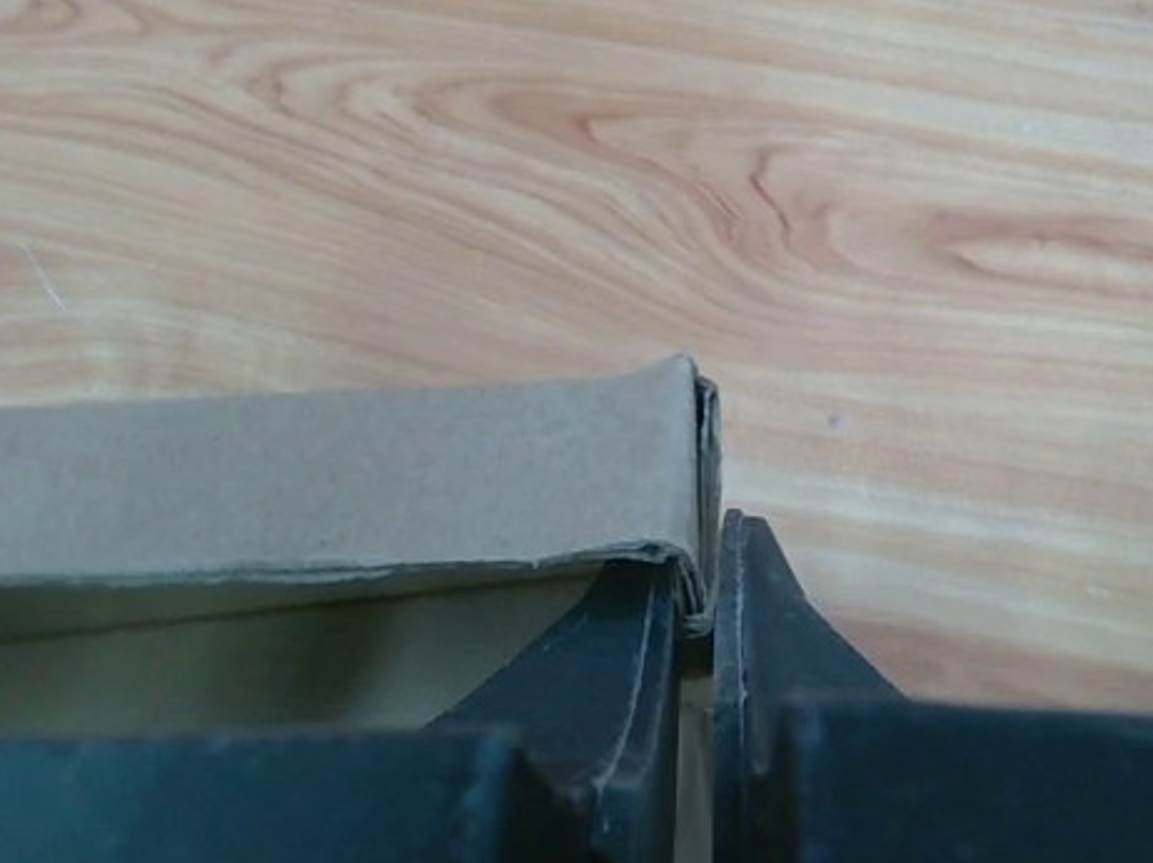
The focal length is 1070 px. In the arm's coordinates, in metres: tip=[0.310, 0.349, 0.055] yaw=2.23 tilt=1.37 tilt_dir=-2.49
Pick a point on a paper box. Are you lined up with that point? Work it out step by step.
Paper box: at (265, 559)
Spot straight below the gripper: (650, 552)
Error right in the image ≈ -0.033 m
Error up in the image ≈ -0.020 m
Image right, in the arm's axes = (cos(yaw), sin(yaw)) = (cos(2.23), sin(2.23)) = (-0.612, 0.790)
Image up, in the arm's axes = (-sin(yaw), cos(yaw)) = (-0.790, -0.612)
Move = error right × image right + error up × image up = -0.033 × (-0.612, 0.790) + (-0.020) × (-0.790, -0.612) = (0.036, -0.014) m
New position = tip + move = (0.310, 0.349) + (0.036, -0.014) = (0.346, 0.335) m
Length of the move = √(0.036² + (-0.014)²) = 0.039 m
Lined up (within 0.02 m)? 0.039 ≥ 0.02, so no
